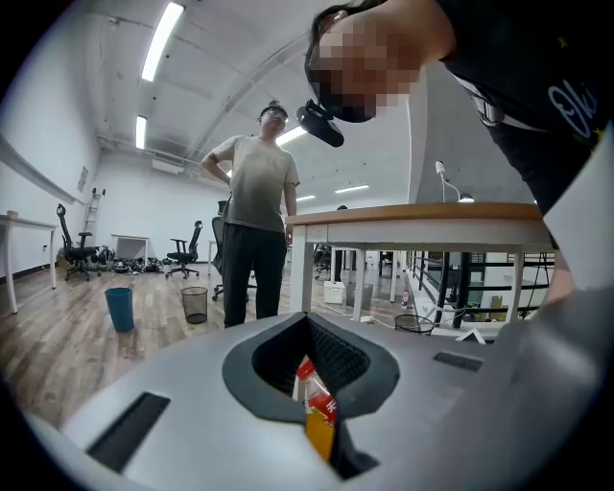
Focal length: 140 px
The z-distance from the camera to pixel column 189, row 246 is two hundred forty-one centimetres.
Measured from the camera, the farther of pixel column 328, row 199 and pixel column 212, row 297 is pixel column 328, row 199.
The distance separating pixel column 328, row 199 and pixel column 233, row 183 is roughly six hundred eleven centimetres.
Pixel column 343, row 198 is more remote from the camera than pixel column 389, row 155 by two hundred forty-one centimetres.
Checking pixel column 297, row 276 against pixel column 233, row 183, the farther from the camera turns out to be pixel column 233, row 183.
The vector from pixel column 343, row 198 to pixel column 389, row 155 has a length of two hundred sixty-eight centimetres.
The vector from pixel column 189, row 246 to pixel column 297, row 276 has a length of three hundred centimetres.
